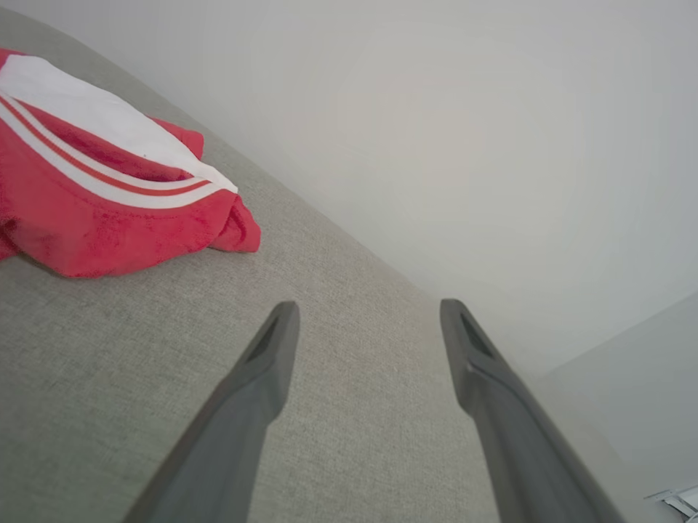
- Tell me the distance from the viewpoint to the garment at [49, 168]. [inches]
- ~6.3 in.
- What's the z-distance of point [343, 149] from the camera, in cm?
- ~53.2 cm.
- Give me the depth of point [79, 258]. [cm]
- ~17.7 cm.
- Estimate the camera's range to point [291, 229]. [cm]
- ~33.8 cm.
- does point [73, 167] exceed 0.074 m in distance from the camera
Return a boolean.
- True
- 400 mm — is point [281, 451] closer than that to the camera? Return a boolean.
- True
